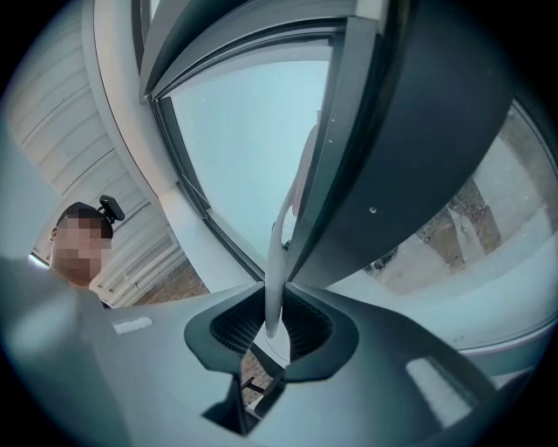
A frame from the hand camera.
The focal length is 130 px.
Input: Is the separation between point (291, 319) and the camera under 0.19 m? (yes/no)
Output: Yes.
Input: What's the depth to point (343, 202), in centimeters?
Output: The depth is 9.7 cm.
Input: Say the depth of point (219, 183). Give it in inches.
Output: 19.8 in or so.
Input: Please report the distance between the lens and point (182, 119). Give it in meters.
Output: Roughly 0.396 m from the viewpoint.
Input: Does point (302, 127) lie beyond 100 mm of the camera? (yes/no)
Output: Yes.
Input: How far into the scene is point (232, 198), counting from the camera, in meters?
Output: Its depth is about 0.489 m.
